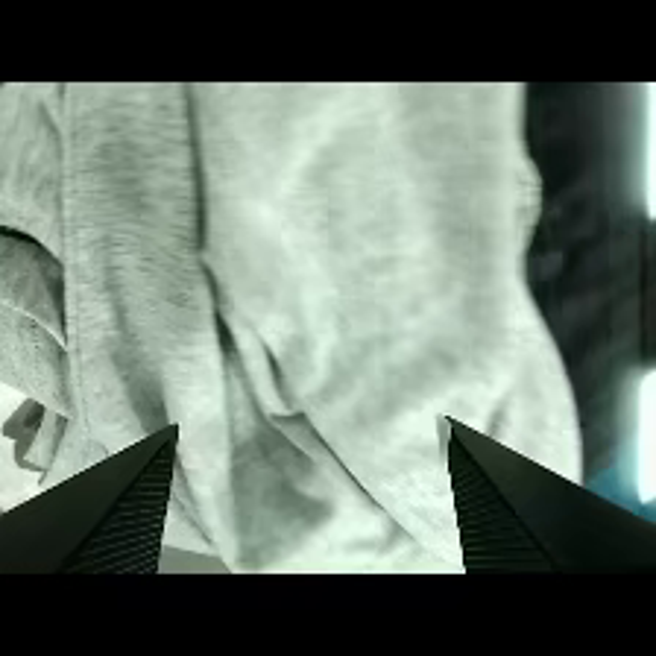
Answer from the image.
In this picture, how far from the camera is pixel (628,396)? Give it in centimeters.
Approx. 42.5 centimeters
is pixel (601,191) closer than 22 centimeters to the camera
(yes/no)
No
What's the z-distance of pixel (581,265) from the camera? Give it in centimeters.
Approx. 36.1 centimeters
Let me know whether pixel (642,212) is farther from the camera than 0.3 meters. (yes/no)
Yes
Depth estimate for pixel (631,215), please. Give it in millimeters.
Approx. 363 millimeters
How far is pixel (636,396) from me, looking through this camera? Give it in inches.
Approx. 16.8 inches
